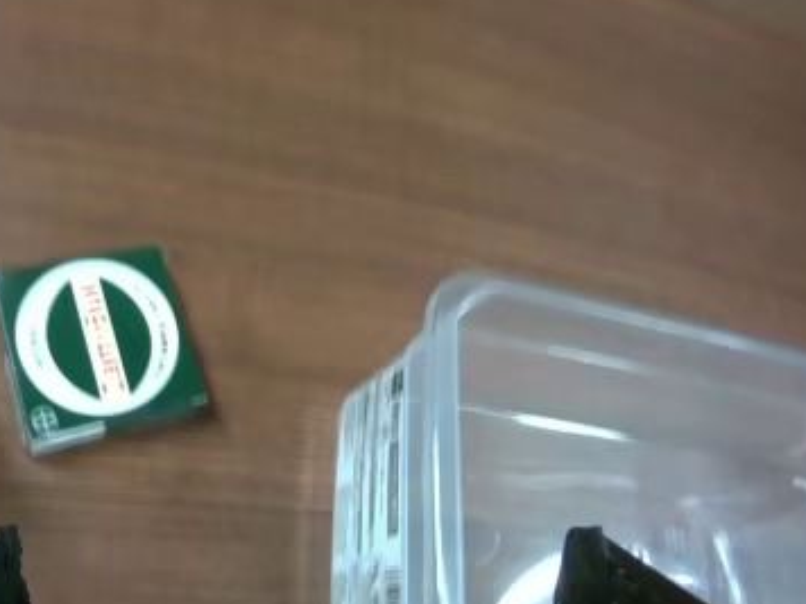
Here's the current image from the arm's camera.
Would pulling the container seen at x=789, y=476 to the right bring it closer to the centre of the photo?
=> no
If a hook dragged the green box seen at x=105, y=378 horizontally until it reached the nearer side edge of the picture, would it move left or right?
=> left
